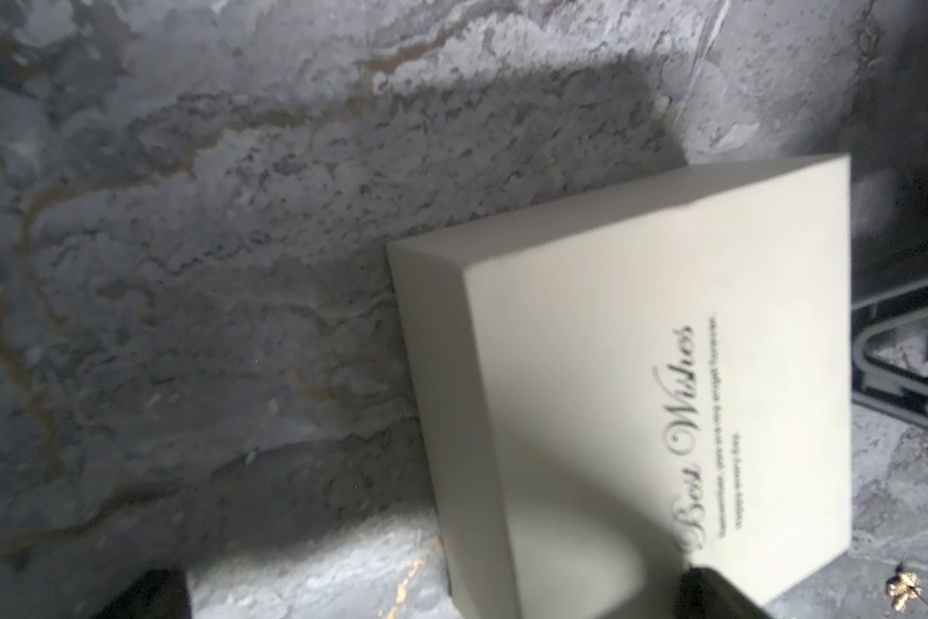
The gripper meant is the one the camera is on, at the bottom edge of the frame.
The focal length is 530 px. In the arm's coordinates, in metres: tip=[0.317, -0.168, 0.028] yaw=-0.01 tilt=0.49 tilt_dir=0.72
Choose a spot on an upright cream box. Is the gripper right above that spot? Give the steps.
Upright cream box: at (588, 386)
Going straight down, the gripper lands at: (399, 542)
Gap right in the picture ~ 0.018 m
Gap up in the picture ~ 0.040 m
Picture right, in the arm's axes = (cos(yaw), sin(yaw)) = (cos(-0.01), sin(-0.01)) = (1.000, -0.010)
Picture up, in the arm's axes = (-sin(yaw), cos(yaw)) = (0.010, 1.000)
Move = gap right * picture right + gap up * picture up = 0.018 * (1.000, -0.010) + 0.040 * (0.010, 1.000) = (0.018, 0.040) m
Target = tip + move = (0.317, -0.168) + (0.018, 0.040) = (0.335, -0.128) m
Length of the move = sqrt(0.018**2 + 0.040**2) = 0.044 m
Lined up (within 0.02 m)? 0.044 >= 0.02, so no
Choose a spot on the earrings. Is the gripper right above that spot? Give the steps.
Earrings: at (906, 587)
Going straight down, the gripper lands at: (399, 542)
Gap right in the picture ~ 0.192 m
Gap up in the picture ~ -0.060 m
Picture right, in the arm's axes = (cos(yaw), sin(yaw)) = (cos(-0.01), sin(-0.01)) = (1.000, -0.010)
Picture up, in the arm's axes = (-sin(yaw), cos(yaw)) = (0.010, 1.000)
Move = gap right * picture right + gap up * picture up = 0.192 * (1.000, -0.010) + (-0.060) * (0.010, 1.000) = (0.191, -0.062) m
Target = tip + move = (0.317, -0.168) + (0.191, -0.062) = (0.508, -0.230) m
Length of the move = sqrt(0.191**2 + (-0.062)**2) = 0.201 m
Lined up (within 0.02 m)? 0.201 >= 0.02, so no
